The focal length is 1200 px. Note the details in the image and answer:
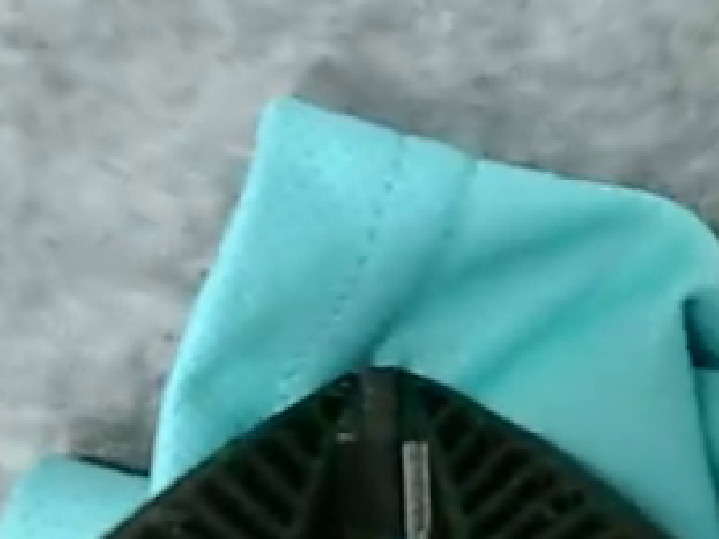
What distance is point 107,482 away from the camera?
121 mm

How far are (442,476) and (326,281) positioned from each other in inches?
0.81

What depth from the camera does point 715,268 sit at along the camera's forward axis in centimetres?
10.9

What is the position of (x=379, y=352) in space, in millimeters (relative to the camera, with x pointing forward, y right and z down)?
(116, 2, 8)

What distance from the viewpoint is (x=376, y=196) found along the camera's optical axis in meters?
0.108

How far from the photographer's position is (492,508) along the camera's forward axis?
4.05 inches

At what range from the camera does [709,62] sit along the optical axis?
0.348 ft

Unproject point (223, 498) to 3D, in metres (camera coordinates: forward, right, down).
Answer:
(0.106, -0.012, 0.020)

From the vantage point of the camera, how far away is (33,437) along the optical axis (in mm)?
123

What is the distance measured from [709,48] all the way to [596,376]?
0.032 m

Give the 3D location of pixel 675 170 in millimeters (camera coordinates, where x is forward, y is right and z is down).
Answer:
(110, 29, -9)

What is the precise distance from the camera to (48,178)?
113 mm

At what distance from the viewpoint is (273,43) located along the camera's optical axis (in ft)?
0.351

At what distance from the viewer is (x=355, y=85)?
0.108 meters

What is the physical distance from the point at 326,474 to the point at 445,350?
0.64 inches

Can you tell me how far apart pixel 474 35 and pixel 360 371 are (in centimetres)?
3.4
